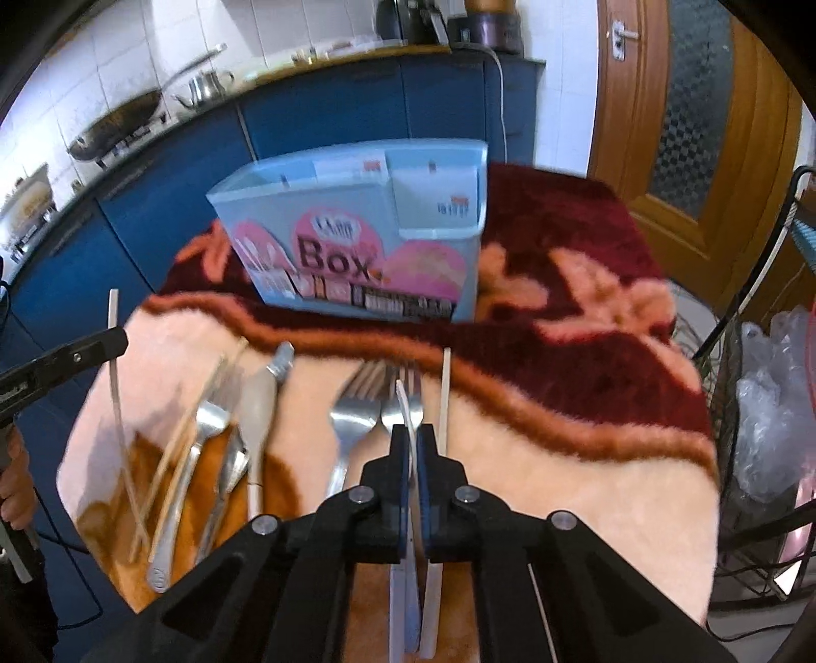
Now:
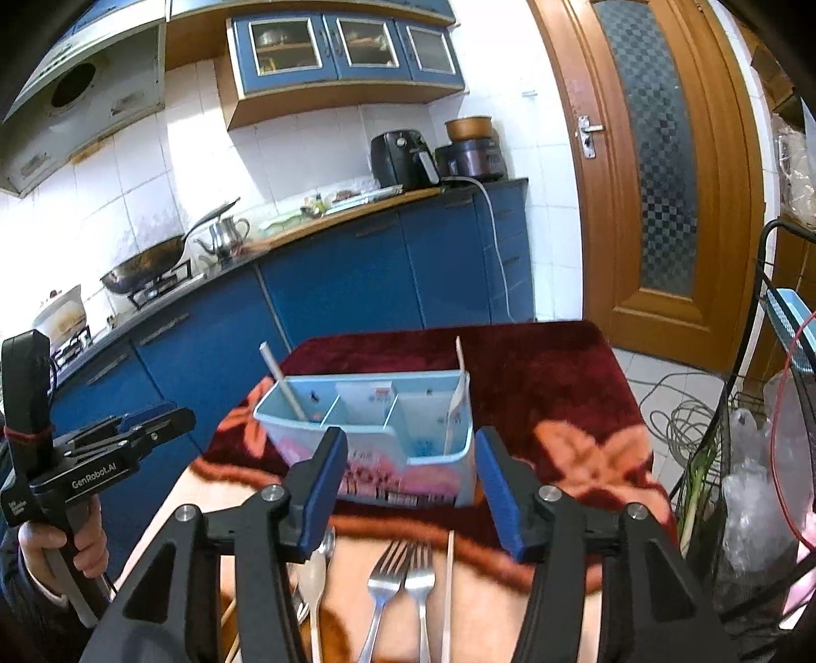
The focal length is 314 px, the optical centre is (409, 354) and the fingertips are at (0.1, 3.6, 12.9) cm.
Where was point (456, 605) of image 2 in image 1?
[454, 452]
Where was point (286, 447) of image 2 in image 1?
[244, 236]
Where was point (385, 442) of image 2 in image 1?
[370, 202]
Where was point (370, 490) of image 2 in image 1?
[343, 290]
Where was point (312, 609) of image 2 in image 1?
[253, 458]
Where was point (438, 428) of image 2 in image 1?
[439, 217]
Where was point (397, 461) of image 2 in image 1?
[384, 235]
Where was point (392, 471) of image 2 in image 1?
[376, 255]
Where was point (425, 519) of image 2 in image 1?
[412, 334]
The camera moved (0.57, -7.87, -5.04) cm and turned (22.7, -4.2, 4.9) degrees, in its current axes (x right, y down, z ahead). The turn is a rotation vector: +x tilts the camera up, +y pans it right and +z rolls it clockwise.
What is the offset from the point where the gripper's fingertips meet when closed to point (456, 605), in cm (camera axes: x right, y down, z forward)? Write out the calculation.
In image 1: (454, 452)
Lens distortion: too large to triangulate
Depth by eye: about 17.5 cm
Right of the camera: about 3.5 cm
Down from the camera: about 18.7 cm
From the fingertips = (right, down, depth) - fingertips = (3.5, 18.7, 17.5) - (0.1, 3.6, 12.9) = (3.4, 15.1, 4.6) cm
Between the fingers? no
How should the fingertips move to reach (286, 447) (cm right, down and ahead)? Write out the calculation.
In image 1: (244, 236)
Lens distortion: too large to triangulate
Depth by eye: about 26.8 cm
Right of the camera: about -11.5 cm
Down from the camera: about 8.7 cm
From the fingertips = (right, down, depth) - fingertips = (-11.5, 8.7, 26.8) - (0.1, 3.6, 12.9) = (-11.6, 5.1, 13.9) cm
Between the fingers? no
